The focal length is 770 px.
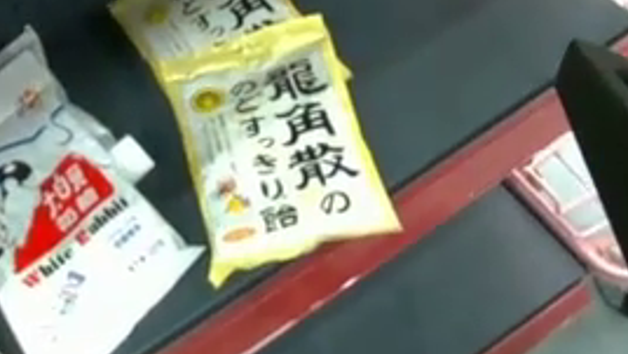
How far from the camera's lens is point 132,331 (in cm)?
52.1

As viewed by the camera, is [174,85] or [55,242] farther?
[174,85]

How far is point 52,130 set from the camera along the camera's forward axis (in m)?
0.546

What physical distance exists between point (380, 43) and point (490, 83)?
0.294 feet

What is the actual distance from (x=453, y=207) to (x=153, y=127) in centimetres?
23.3

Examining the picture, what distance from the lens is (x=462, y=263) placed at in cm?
94.8

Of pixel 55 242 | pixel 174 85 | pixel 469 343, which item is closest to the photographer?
pixel 55 242

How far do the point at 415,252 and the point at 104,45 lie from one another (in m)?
0.473

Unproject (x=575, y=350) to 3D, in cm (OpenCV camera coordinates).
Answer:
(31.4, 20.9, 102.8)

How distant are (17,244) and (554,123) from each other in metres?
0.408

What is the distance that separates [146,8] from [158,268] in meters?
0.236

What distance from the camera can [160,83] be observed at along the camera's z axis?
23.86 inches

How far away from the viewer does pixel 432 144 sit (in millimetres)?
582

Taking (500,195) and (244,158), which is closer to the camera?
(244,158)

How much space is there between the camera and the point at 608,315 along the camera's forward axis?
104.3 centimetres

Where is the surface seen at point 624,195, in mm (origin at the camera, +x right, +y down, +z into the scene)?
(43, 2, 118)

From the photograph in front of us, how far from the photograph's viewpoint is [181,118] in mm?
582

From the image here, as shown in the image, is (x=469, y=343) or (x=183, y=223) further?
(x=469, y=343)

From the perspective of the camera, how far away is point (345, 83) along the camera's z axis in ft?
2.002

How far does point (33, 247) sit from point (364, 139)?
24.9 cm

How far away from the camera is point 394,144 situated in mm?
583

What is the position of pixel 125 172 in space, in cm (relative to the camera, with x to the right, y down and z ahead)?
(-13.8, -0.3, 55.9)

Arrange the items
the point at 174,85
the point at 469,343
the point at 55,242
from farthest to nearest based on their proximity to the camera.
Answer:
the point at 469,343, the point at 174,85, the point at 55,242
